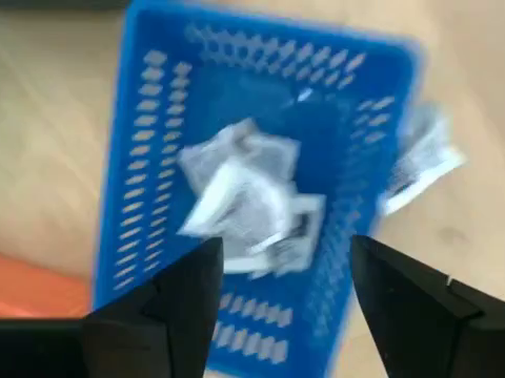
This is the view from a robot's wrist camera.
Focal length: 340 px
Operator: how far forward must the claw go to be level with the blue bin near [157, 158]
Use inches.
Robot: 2.8 inches.
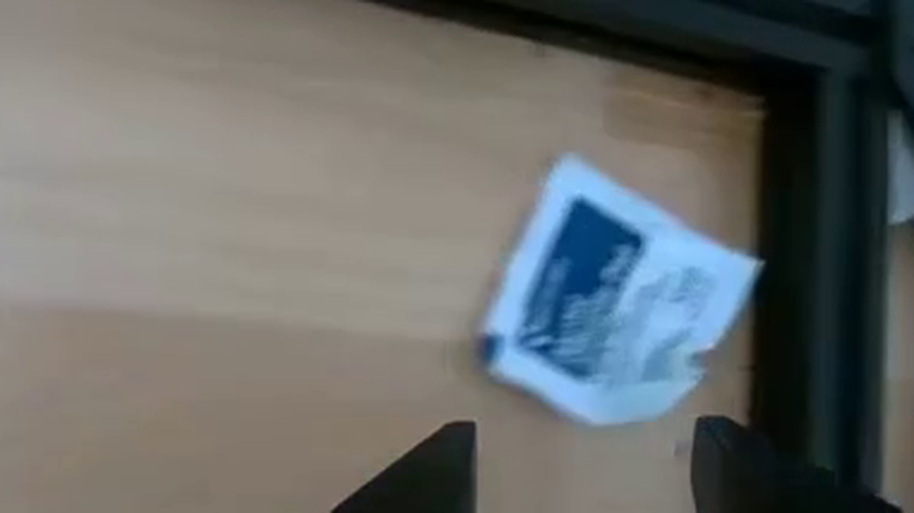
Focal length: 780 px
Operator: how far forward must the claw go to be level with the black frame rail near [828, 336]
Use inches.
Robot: 2.1 inches.
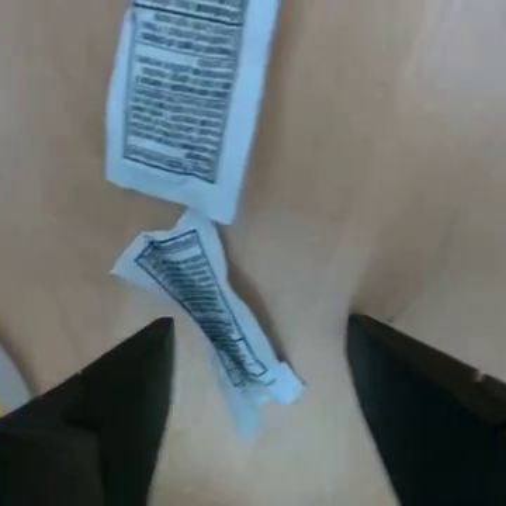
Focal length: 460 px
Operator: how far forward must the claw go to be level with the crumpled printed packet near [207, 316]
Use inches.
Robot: 0.2 inches.
